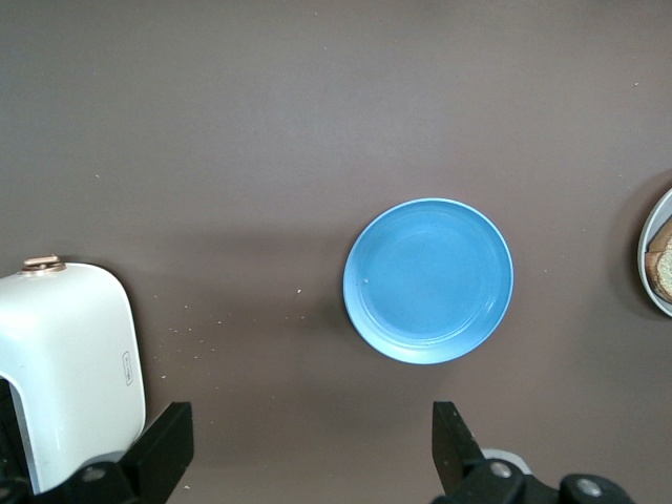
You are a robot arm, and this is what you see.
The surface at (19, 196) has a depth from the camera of 0.45 m.
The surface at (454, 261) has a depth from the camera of 0.48 m.
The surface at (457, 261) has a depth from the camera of 0.48 m.
